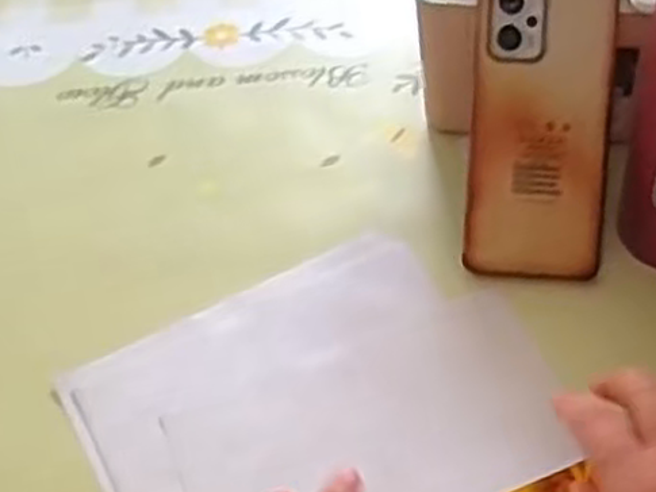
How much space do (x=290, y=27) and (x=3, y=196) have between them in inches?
8.64

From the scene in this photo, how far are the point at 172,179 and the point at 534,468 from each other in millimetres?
288

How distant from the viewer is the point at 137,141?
63.8cm

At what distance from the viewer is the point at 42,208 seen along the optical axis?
61.2 centimetres

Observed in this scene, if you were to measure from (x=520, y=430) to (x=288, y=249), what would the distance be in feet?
0.610

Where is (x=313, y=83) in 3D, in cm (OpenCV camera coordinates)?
(-0.6, -10.6, 65.7)

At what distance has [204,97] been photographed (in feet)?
2.155

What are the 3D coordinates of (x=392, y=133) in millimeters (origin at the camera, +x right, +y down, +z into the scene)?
(43, -71, 619)

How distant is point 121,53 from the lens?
2.295 ft

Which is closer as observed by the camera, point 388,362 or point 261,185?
point 388,362

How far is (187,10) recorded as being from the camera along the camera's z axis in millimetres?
721

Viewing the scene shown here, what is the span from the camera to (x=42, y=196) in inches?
24.31

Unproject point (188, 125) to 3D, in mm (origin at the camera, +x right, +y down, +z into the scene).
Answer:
(-83, -75, 642)

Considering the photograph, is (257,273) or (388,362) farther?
(257,273)

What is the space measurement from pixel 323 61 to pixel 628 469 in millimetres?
382

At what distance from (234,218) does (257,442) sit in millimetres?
158

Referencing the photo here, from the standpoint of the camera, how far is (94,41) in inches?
27.92

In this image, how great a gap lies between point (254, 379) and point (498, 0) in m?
0.237

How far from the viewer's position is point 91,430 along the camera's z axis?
0.507 metres

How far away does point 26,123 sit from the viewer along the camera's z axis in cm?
66.1
